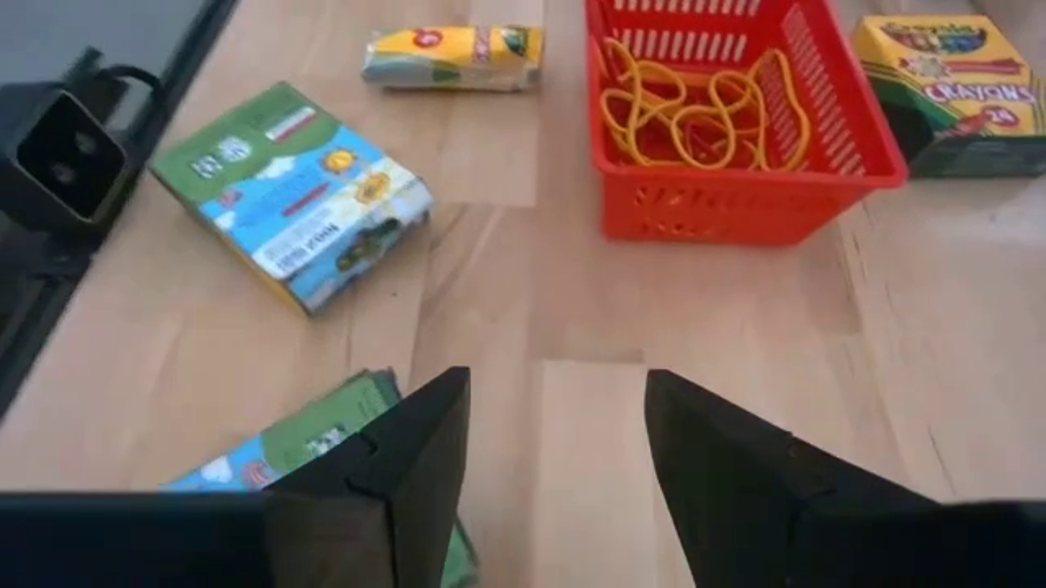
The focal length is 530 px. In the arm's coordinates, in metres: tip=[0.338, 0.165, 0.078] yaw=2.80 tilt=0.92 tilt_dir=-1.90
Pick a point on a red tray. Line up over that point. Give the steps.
Red tray: at (744, 115)
Where the gripper would land: (549, 488)
Gap right in the image ≈ 0.109 m
Gap up in the image ≈ 0.187 m
Image right, in the arm's axes = (cos(yaw), sin(yaw)) = (cos(2.80), sin(2.80)) = (-0.942, 0.335)
Image up, in the arm's axes = (-sin(yaw), cos(yaw)) = (-0.335, -0.942)
Move = gap right * image right + gap up * image up = 0.109 * (-0.942, 0.335) + 0.187 * (-0.335, -0.942) = (-0.165, -0.140) m
Target = tip + move = (0.338, 0.165) + (-0.165, -0.140) = (0.173, 0.025) m
Length of the move = sqrt((-0.165)^2 + (-0.140)^2) = 0.216 m
Already lined up (within 0.02 m)? 0.216 >= 0.02, so no
